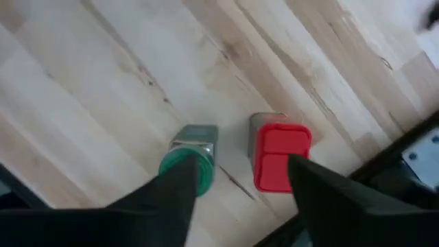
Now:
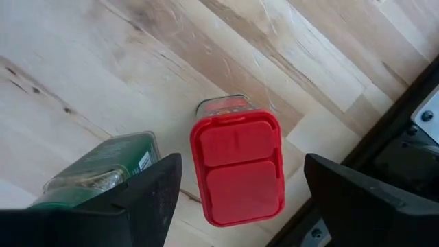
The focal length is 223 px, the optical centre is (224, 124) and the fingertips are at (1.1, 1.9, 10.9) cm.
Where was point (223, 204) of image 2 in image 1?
[268, 177]
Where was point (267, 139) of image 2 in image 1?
[303, 143]
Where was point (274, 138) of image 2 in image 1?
[307, 144]
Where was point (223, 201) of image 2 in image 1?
[269, 175]
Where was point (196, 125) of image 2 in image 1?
[263, 126]
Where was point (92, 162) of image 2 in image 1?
[191, 136]
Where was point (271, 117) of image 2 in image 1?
[308, 131]
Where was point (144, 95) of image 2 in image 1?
[217, 101]
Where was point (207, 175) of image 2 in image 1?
[263, 157]
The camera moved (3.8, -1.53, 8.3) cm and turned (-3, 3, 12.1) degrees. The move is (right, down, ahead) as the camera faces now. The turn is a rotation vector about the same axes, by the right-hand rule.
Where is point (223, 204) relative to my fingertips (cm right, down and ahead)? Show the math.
Same point in image 1: (268, 177)
Lens distortion: small
With the camera's turn undone = (268, 177) rotated by (3, -3, -12.1) degrees = (264, 155)
Shift in y = 155 - 204 = -49 px
Pixels from centre = 155 - 124 = 31 px
Depth = (focal length * move down - pixels from centre * move ahead) / shift = (223 * (-1.53) - 31 * 8.3) / (-49) = (-341.19 - 257.3) / (-49) = -598.49 / (-49) = 12.2 cm
Right of the camera = (x - centre x) * depth / focal length = (223 - 224) * 12.2 / 223 = -0.1 cm
Down from the camera = (y - centre y) * depth / focal length = (204 - 124) * 12.2 / 223 = 4.4 cm
Offset = (right, down, depth) - fingertips = (-0.1, 4.4, 12.2) - (1.1, 1.9, 10.9) = (-1.2, 2.5, 1.3) cm
Would the fingertips close on that exact spot? no
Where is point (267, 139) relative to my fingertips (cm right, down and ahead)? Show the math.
Same point in image 1: (303, 143)
Lens distortion: small
With the camera's turn undone = (303, 143) rotated by (3, -3, -12.1) degrees = (291, 116)
Shift in x = 291 - 267 = 24 px
Pixels from centre = 291 - 224 = 67 px
Depth = (focal length * move right - pixels from centre * move ahead) / shift = (223 * 3.8 - 67 * 8.3) / 24 = (847.4 - 556.1) / 24 = 291.3 / 24 = 12.1 cm
Right of the camera = (x - centre x) * depth / focal length = (267 - 224) * 12.1 / 223 = 2.3 cm
Down from the camera = (y - centre y) * depth / focal length = (139 - 124) * 12.1 / 223 = 0.8 cm
Offset = (right, down, depth) - fingertips = (2.3, 0.8, 12.1) - (1.1, 1.9, 10.9) = (1.2, -1.1, 1.2) cm
Would the fingertips close on that exact spot? maybe
